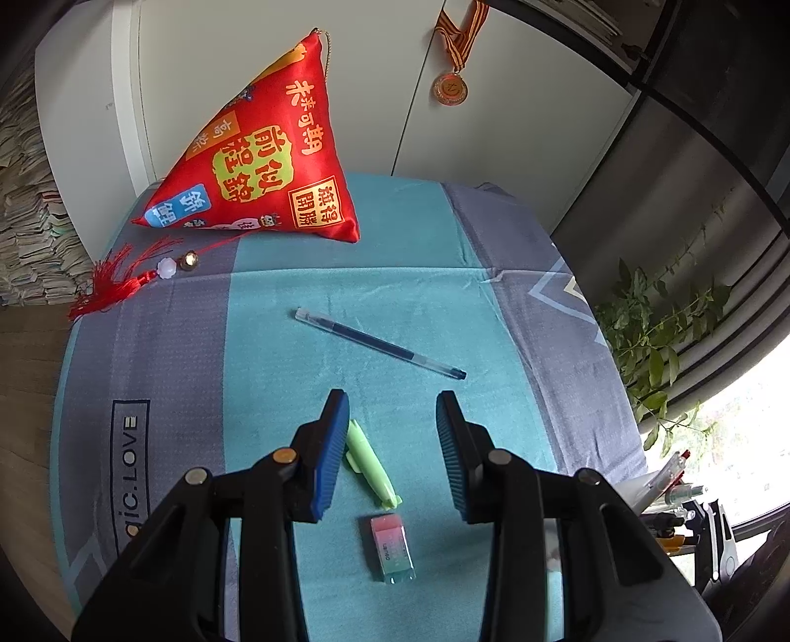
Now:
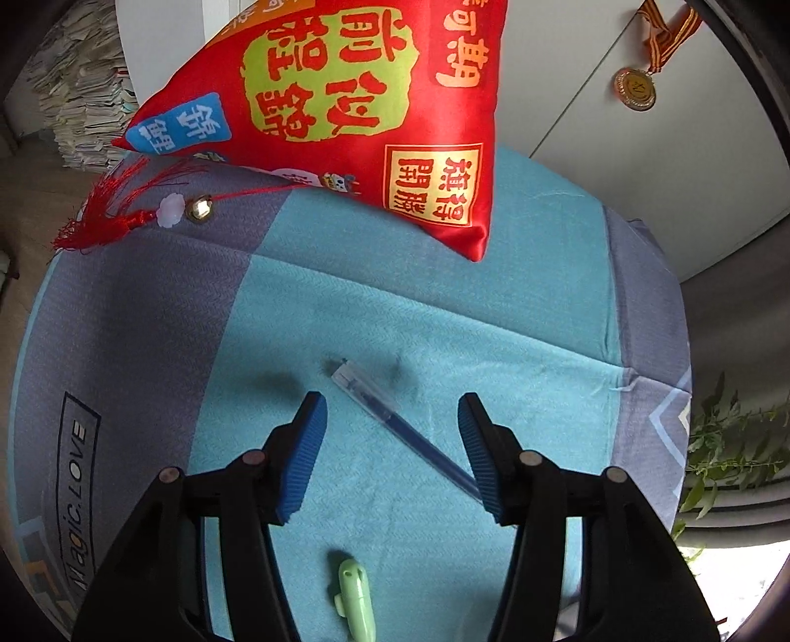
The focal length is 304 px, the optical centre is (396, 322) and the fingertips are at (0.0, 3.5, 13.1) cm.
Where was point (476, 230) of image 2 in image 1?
[349, 223]
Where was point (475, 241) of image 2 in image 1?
[351, 230]
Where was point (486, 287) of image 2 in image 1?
[367, 251]
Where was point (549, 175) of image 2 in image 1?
[395, 178]
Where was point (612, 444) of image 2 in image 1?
[501, 314]
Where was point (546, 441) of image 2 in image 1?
[441, 321]
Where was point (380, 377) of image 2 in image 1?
[321, 310]
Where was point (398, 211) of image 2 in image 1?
[303, 226]
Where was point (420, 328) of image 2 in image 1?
[334, 280]
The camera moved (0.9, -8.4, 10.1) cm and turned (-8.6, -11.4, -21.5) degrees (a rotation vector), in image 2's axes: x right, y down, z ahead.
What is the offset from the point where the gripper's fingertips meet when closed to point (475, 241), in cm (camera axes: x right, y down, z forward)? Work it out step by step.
In image 1: (351, 230)
Lens distortion: too large to triangulate
Estimated depth ≈ 16.1 cm
Right of the camera ≈ 4.4 cm
Down from the camera ≈ -4.5 cm
From the fingertips = (right, down, depth) − fingertips = (4.4, -4.5, 16.1) − (0.0, 3.5, 13.1) = (4.4, -8.0, 3.0) cm
Is that point where the fingertips would close? no
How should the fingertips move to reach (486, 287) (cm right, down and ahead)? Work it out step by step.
In image 1: (367, 251)
Lens distortion: small
With the camera's turn undone = (367, 251) rotated by (8.6, 11.4, 21.5) degrees = (465, 206)
Disparity in y = 206 − 287 = -81 px
Pixels from centre = 206 − 322 = -116 px
Depth = (focal length × move down − pixels from centre × move ahead) ÷ disparity = (304 × (-8.4) − (-116) × 10.1) ÷ (-81) = (-2553.6 − (-1171.6)) ÷ (-81) = -1382 ÷ (-81) = 17.1 cm
Right of the camera ≈ 5.2 cm
Down from the camera ≈ -2.1 cm
From the fingertips = (right, down, depth) − fingertips = (5.2, -2.1, 17.1) − (0.0, 3.5, 13.1) = (5.2, -5.6, 4.0) cm
Is that point where the fingertips would close? no
